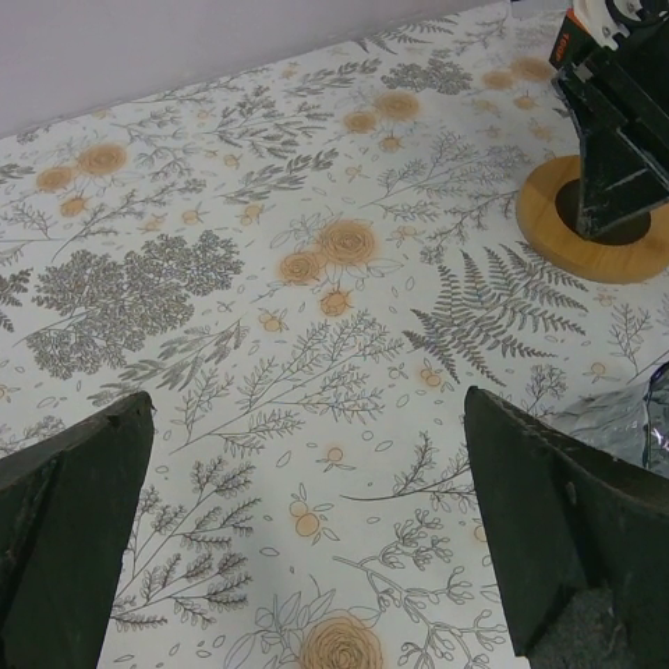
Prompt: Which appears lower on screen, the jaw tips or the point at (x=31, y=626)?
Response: the point at (x=31, y=626)

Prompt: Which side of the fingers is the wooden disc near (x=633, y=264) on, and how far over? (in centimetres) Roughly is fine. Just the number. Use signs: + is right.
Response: 22

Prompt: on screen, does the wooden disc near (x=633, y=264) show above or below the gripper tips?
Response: above

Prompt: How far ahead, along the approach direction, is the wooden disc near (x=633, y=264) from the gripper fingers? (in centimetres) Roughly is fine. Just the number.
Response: 20

